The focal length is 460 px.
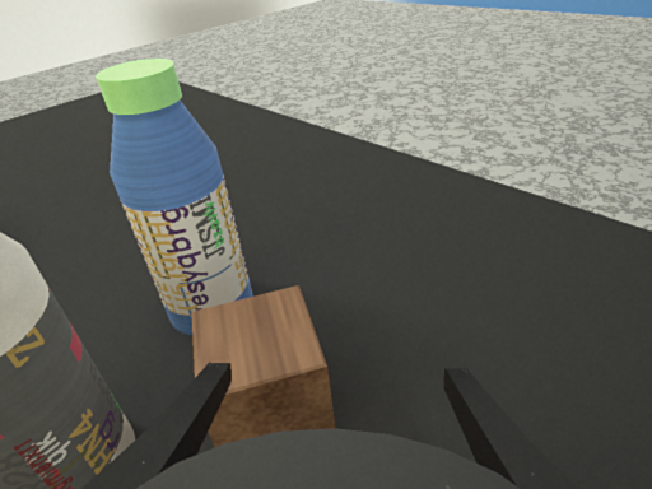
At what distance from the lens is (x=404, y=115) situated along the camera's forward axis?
237.9 cm

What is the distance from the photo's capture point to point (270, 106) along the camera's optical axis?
2677 mm

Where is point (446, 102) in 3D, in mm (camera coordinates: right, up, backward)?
(648, 764, -2471)

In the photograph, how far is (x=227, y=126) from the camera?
48.0cm

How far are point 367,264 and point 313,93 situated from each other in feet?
8.81

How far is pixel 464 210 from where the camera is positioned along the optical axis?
313mm

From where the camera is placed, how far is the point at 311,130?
451 mm

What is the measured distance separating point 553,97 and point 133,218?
264.0 cm

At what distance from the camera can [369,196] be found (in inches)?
13.35

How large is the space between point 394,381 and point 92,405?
0.399ft

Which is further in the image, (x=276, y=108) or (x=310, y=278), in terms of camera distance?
(x=276, y=108)

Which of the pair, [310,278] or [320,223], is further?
[320,223]

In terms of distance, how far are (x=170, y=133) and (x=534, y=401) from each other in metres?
0.19

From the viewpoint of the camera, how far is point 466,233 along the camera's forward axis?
11.47 inches

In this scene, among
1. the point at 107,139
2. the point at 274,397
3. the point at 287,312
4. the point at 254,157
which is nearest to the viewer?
the point at 274,397

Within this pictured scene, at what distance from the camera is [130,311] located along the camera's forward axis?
261 millimetres

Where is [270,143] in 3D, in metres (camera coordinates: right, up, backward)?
(-0.052, 0.096, -0.435)

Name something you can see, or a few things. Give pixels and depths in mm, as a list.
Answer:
- bottle (172, 191): 191 mm
- cube (265, 366): 162 mm
